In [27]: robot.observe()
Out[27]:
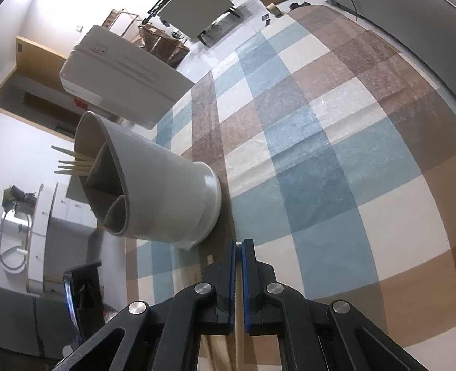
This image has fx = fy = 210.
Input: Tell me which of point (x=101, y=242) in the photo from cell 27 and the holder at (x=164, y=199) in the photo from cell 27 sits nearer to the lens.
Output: the holder at (x=164, y=199) in the photo from cell 27
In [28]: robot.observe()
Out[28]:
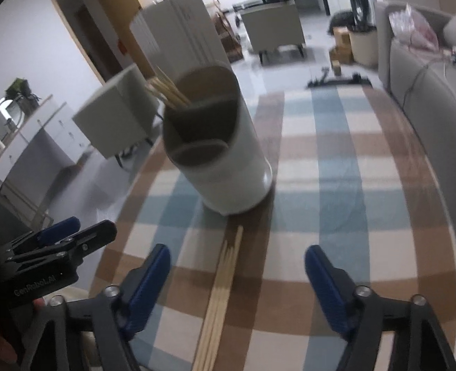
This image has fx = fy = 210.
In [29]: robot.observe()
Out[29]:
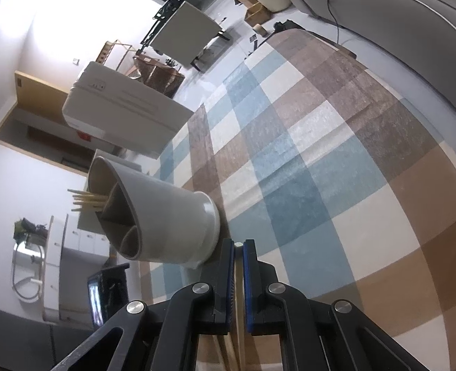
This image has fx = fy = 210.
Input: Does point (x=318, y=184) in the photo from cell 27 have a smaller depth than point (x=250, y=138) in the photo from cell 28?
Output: yes
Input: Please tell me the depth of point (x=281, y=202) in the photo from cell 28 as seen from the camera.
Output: about 29.0cm
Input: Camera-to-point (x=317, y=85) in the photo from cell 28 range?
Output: about 97.4cm
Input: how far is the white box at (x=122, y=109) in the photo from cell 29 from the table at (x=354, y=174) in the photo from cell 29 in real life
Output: about 98.8cm
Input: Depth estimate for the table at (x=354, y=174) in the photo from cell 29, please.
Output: about 17.5cm
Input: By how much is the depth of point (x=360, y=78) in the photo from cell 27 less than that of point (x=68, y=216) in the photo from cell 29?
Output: 141.2cm
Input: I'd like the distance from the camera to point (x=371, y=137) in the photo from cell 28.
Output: about 29.8cm
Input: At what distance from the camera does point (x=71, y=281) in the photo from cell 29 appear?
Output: about 155.8cm
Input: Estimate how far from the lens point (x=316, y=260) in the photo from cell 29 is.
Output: about 17.8cm
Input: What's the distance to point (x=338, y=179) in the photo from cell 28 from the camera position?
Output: about 27.7cm
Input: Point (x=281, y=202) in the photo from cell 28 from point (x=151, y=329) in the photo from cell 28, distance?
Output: about 25.9cm
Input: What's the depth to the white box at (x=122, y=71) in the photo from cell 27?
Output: about 76.3cm
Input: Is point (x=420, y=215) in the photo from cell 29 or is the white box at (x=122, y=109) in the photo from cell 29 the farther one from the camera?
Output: the white box at (x=122, y=109) in the photo from cell 29
